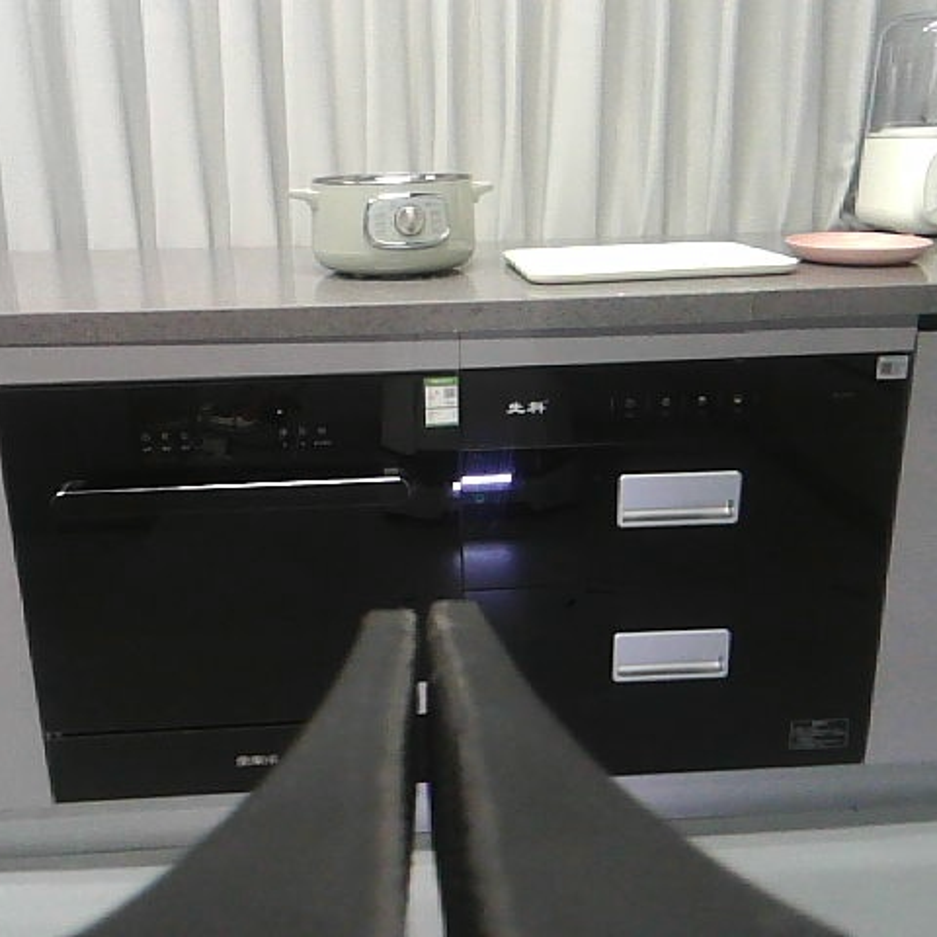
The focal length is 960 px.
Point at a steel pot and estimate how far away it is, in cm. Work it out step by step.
Position in the image: (391, 223)
Opposite edges: (313, 225), (473, 225)
Apparent size = 473 - 313 = 160 px
Actual size ≈ 22.8 cm
Depth = focal length · actual size / apparent size = 960 · 22.8 / 160 = 136.8 cm
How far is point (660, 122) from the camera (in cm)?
172.7
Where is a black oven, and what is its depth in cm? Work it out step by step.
Position in the image: (664, 528)
Opposite edges: (21, 593), (885, 560)
Apparent size = √((885 - 21)² + (593 - 560)²) = 865 px
Actual size ≈ 116.1 cm
Depth = focal length · actual size / apparent size = 960 · 116.1 / 865 = 128.9 cm
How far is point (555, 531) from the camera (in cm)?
129.7
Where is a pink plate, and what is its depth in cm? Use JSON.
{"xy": [855, 248], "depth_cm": 133.8}
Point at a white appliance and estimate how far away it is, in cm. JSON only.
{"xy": [934, 170], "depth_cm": 158.2}
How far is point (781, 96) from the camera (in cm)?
174.6
